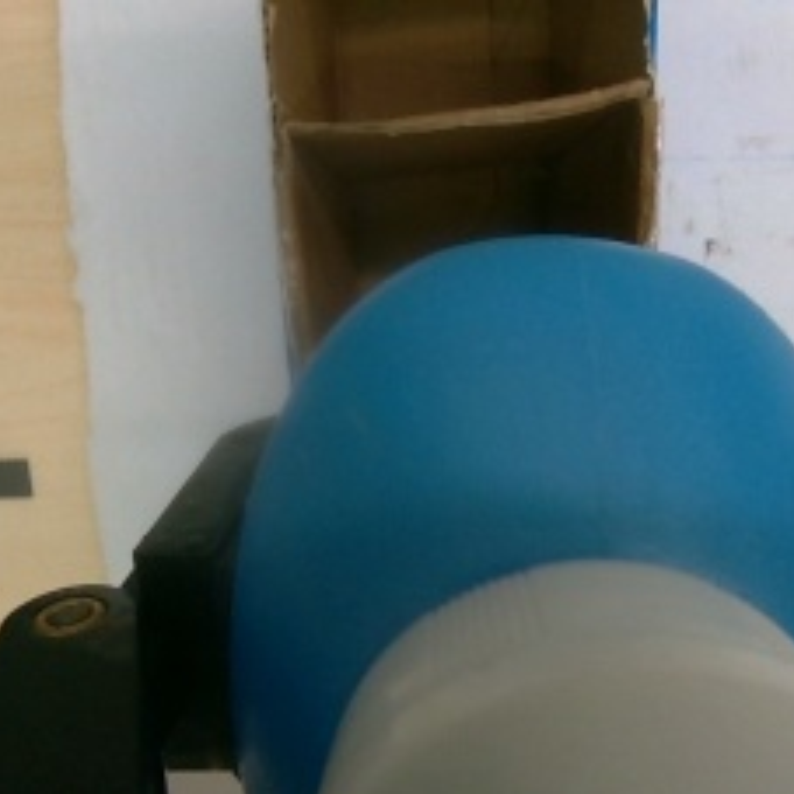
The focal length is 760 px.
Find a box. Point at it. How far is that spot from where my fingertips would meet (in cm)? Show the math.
Where the fingertips would meet: at (496, 465), depth ~ 11.2 cm
Box: at (435, 96), depth ~ 34.6 cm
Ahead = object depth - fingertip depth = 34.6 - 11.2 = 23.4 cm
Right of the fingertips ~ -0.5 cm
Down from the fingertips ~ -15.5 cm
Straight-line distance = sqrt(ahead**2 + right**2 + down**2) = sqrt(23.4**2 + (-0.5)**2 + (-15.5)**2) = 28.1 cm
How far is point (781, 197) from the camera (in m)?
0.357
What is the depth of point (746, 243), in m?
0.361
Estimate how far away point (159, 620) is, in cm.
7.7
